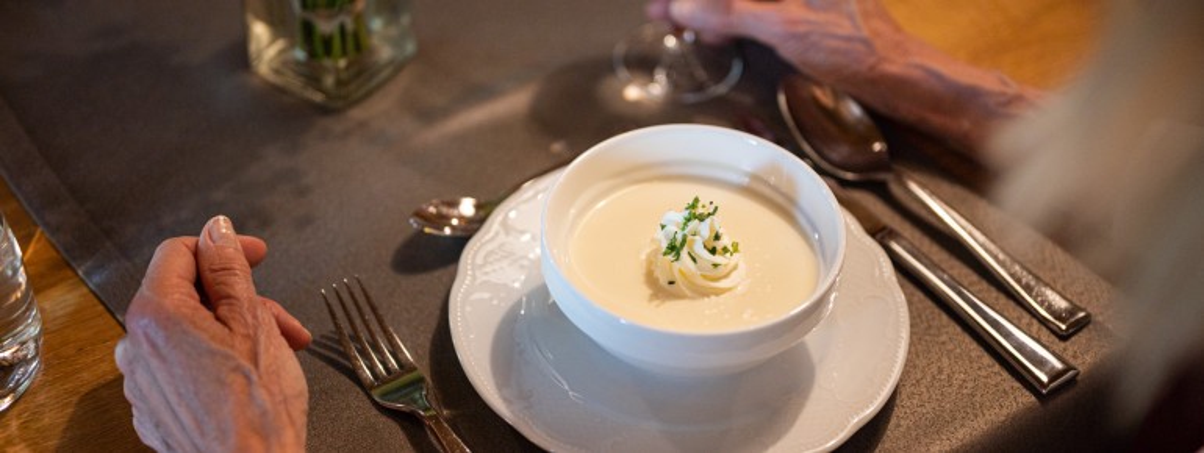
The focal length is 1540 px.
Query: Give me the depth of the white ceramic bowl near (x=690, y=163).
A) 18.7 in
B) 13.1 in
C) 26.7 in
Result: C
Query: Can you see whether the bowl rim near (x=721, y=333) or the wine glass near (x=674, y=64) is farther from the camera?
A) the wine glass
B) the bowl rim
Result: A
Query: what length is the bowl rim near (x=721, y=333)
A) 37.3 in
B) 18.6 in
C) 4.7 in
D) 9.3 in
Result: C
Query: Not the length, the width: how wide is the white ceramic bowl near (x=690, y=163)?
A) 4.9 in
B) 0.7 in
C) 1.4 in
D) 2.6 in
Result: A
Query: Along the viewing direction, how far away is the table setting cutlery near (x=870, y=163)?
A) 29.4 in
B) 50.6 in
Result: A
